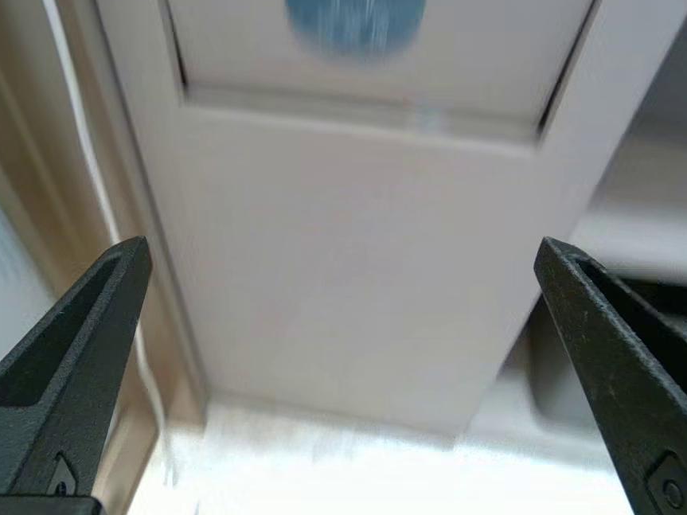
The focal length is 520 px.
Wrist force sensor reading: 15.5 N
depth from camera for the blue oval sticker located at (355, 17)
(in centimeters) 38.0 centimeters.
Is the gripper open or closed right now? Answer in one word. Open
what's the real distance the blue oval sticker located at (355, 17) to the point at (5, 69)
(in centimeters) 26.6 centimeters.
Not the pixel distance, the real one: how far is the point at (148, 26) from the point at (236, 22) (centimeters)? 6.7 centimeters.
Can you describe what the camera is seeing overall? The view looks between two dark gripper jaws toward a pale panel with a recessed section and a blue rounded patch near the top. A white cord runs down the left side in front of a tan, wood-like frame, and the surface at the bottom is very brightly lit. The picture is somewhat blurry, with a dark opening partly visible on the right.
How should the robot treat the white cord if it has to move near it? Move slowly around the cord and avoid snagging or pulling it.
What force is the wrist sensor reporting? 15.5 N
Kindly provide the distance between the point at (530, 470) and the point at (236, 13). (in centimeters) 74.6 centimeters.
